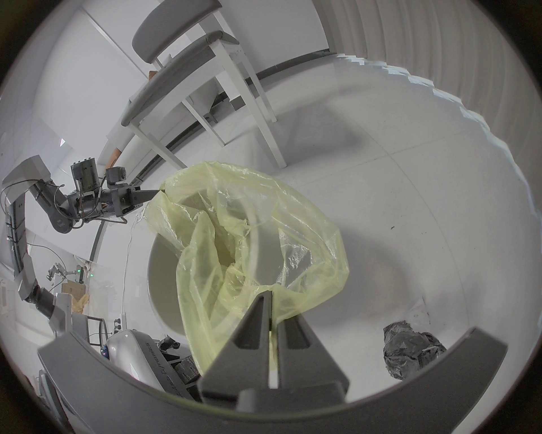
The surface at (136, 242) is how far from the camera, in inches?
roughly 31.8 in
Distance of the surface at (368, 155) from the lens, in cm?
roughly 38.5 cm
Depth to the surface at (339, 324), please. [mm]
roughly 248 mm
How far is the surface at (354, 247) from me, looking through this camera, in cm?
roughly 30.6 cm
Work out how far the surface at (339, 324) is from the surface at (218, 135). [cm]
roughly 95.6 cm
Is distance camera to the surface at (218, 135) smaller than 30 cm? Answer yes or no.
no
